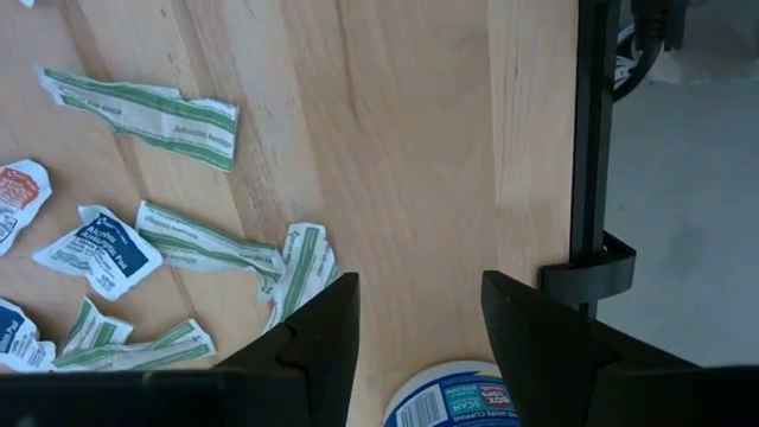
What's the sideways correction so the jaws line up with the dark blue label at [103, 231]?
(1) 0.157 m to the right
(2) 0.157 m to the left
(2) 0.157 m to the left
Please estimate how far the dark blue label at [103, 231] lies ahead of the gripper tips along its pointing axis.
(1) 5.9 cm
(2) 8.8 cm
(2) 8.8 cm
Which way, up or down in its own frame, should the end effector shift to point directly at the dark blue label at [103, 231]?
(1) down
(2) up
(1) down
